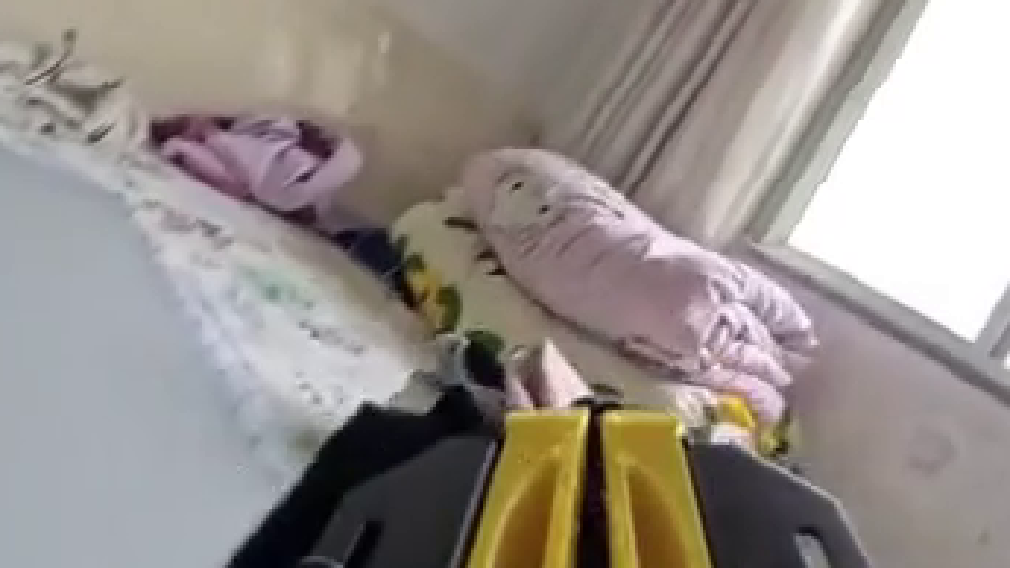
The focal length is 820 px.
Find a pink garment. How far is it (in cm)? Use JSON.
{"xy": [592, 256], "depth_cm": 175.9}
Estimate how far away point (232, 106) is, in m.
2.07
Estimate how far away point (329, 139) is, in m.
2.15
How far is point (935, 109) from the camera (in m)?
2.25
